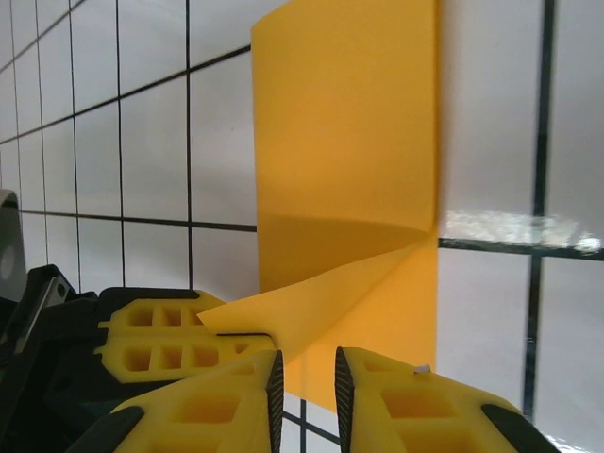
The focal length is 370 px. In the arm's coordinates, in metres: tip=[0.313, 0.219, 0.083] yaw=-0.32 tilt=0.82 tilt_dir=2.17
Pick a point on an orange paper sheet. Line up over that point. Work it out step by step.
Orange paper sheet: pixel (346, 68)
Where the gripper would land: (426, 314)
Offset right in the image: about -0.033 m
Offset up in the image: about 0.106 m
Image right, in the arm's axes = (cos(yaw), sin(yaw)) = (cos(-0.32), sin(-0.32)) = (0.949, -0.315)
Image up, in the arm's axes = (-sin(yaw), cos(yaw)) = (0.315, 0.949)
Move = offset right * image right + offset up * image up = -0.033 * (0.949, -0.315) + 0.106 * (0.315, 0.949) = (0.002, 0.111) m
Target = tip + move = (0.313, 0.219) + (0.002, 0.111) = (0.315, 0.330) m
Length of the move = sqrt(0.002^2 + 0.111^2) = 0.111 m
Lined up before the move (within 0.02 m)? 0.111 >= 0.02, so no
